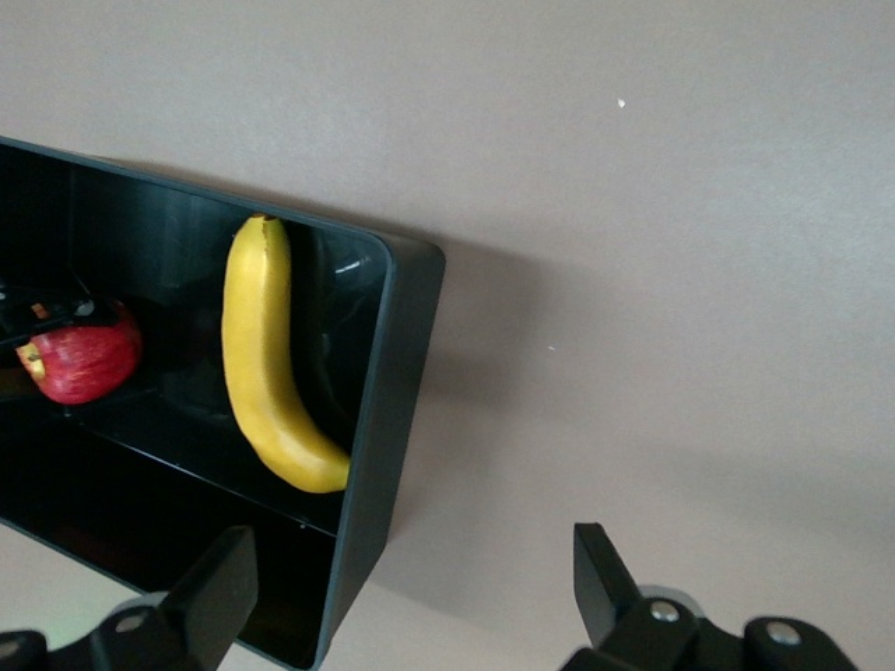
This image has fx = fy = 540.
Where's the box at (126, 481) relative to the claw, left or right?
left

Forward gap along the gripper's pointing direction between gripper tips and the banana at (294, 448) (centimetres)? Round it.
18 cm

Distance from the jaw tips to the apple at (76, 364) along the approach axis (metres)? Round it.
0.20 m

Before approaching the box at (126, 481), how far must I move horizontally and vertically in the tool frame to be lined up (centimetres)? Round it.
left by 23 cm, down by 7 cm

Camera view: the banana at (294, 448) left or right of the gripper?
left

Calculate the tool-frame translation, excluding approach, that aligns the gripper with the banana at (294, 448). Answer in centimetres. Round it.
left by 9 cm, down by 3 cm

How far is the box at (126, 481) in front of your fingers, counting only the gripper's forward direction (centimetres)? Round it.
23 cm

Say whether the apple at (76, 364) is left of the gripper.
yes

